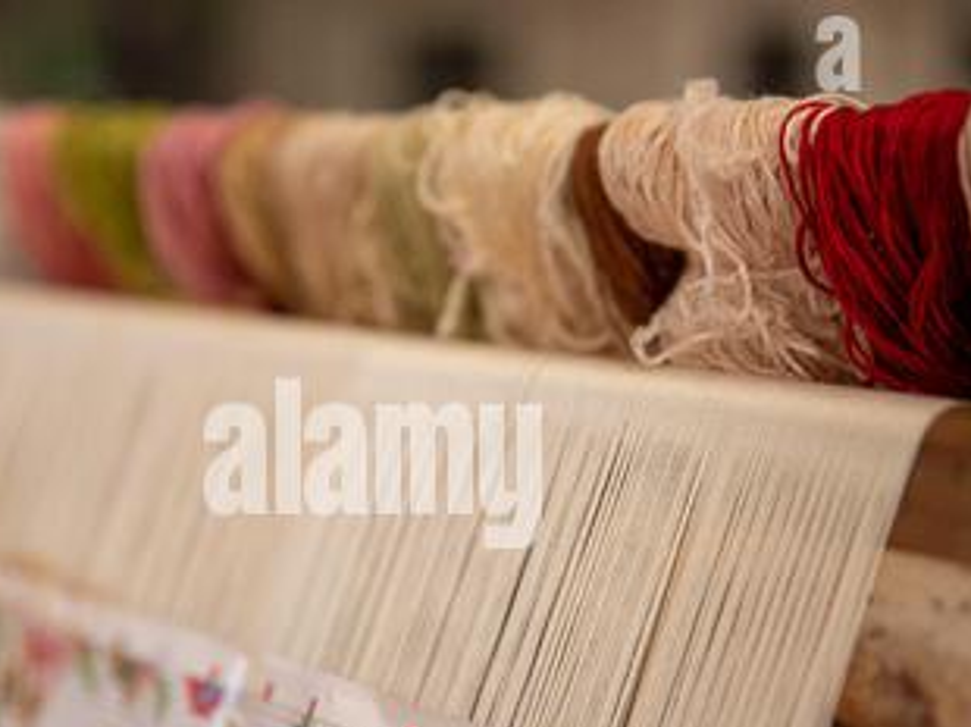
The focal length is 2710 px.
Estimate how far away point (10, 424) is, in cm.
159.0
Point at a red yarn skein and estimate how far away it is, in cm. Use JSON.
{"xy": [900, 245], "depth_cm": 111.8}
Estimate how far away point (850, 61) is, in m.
1.20
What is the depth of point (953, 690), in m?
1.07
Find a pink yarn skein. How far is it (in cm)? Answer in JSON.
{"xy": [195, 205], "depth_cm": 154.9}
